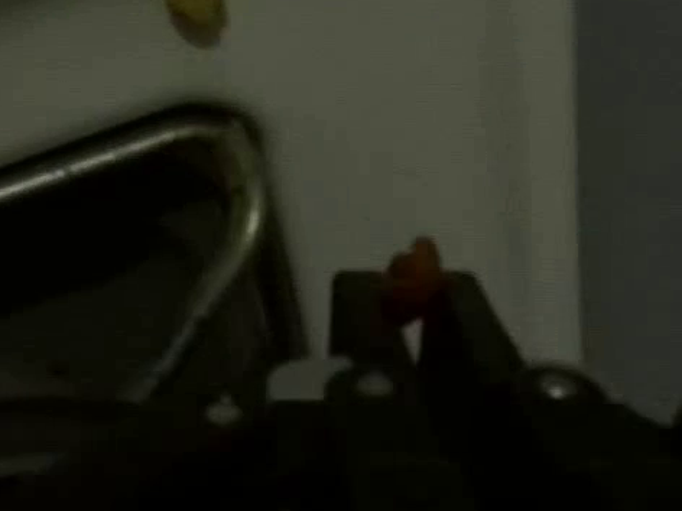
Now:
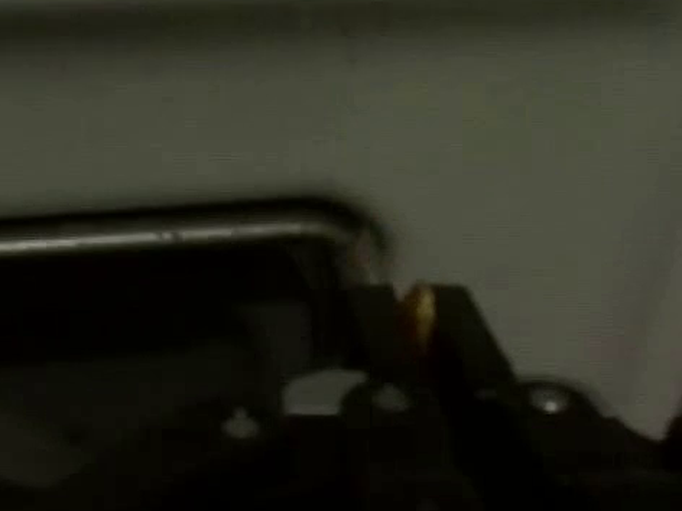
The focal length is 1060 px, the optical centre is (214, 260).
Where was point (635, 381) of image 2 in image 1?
[528, 187]
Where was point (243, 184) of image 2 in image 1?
[111, 110]
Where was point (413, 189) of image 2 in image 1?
[263, 73]
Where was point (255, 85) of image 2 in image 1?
[88, 23]
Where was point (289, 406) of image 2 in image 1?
on the gripper
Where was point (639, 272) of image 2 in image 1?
[494, 88]
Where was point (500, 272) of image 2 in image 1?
[369, 123]
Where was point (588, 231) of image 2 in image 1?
[434, 65]
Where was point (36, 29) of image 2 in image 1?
out of view
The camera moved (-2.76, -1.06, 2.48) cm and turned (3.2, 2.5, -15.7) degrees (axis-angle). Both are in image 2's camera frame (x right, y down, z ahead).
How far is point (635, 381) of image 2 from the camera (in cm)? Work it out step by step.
In image 1: (528, 187)
Lens distortion: small
Without the rotation = (528, 187) rotated by (-3.2, -2.5, 15.7) degrees = (479, 326)
Shift in x = 479 − 635 = -156 px
Pixels from centre = 479 − 214 = 265 px
Depth = (focal length × move right − pixels from centre × move ahead) / shift = (1060 × (-2.76) − 265 × 2.48) / (-156) = (-2925.6 − 657.2) / (-156) = -3582.8 / (-156) = 23.0 cm
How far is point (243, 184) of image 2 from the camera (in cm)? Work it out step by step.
In image 1: (111, 110)
Lens distortion: small
Without the rotation = (111, 110) rotated by (-3.2, -2.5, 15.7) degrees = (102, 140)
Shift in x = 102 − 243 = -141 px
Pixels from centre = 102 − 214 = -112 px
Depth = (focal length × move right − pixels from centre × move ahead) / shift = (1060 × (-2.76) − (-112) × 2.48) / (-141) = (-2925.6 − (-277.76)) / (-141) = -2647.84 / (-141) = 18.8 cm
